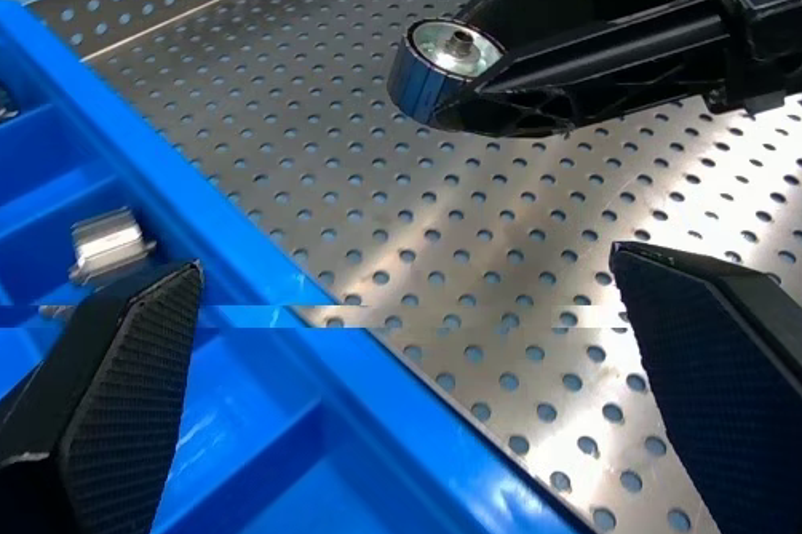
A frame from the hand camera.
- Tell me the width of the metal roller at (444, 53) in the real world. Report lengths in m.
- 0.032 meters.
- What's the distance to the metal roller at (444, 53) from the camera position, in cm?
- 17.6 centimeters.
